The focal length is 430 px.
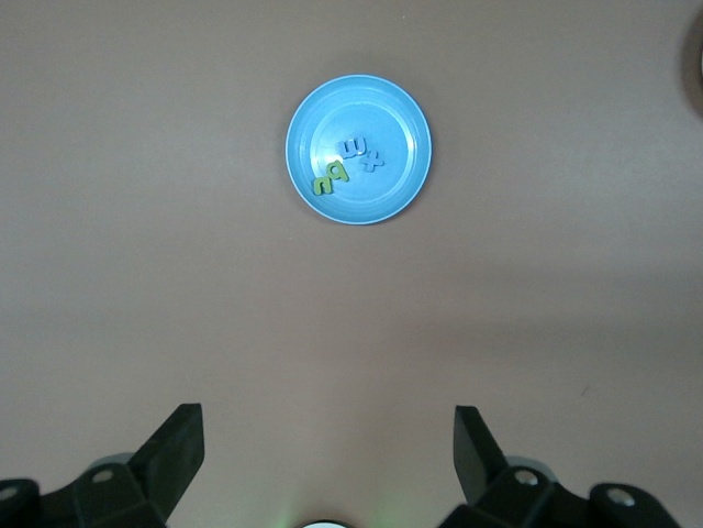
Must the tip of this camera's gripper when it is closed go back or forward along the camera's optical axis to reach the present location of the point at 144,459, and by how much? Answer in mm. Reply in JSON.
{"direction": "back", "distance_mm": 49}

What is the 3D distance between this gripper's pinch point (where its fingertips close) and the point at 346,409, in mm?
523

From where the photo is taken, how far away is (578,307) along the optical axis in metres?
0.623

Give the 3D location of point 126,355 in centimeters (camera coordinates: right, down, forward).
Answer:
(-36.0, 13.7, 66.7)

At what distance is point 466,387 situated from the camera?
649 millimetres

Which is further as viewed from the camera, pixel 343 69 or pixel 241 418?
pixel 241 418

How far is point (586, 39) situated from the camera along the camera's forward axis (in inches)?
22.32

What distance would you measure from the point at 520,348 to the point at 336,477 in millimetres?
355

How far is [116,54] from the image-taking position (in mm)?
598

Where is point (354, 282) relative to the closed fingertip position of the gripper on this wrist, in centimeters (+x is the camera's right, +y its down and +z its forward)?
(0.9, -4.2, 46.8)

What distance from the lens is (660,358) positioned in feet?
2.061

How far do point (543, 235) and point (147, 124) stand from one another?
0.592 meters

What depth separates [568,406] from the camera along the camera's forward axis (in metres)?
0.645

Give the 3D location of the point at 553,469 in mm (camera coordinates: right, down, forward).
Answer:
(310, 314, 661)

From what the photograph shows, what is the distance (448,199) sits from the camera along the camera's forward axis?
608mm

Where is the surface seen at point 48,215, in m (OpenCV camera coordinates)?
(-0.463, -0.081, 0.638)

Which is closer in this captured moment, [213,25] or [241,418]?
[213,25]

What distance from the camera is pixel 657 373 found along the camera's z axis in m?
0.632

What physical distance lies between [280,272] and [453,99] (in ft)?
1.137

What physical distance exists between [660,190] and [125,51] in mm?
780

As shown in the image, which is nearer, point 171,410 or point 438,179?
point 438,179

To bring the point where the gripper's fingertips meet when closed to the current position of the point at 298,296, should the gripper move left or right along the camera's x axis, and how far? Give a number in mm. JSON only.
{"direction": "left", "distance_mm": 75}

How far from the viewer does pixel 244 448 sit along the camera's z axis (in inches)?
26.85

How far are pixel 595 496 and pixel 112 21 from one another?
0.749 m

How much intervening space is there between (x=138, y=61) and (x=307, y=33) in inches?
9.55
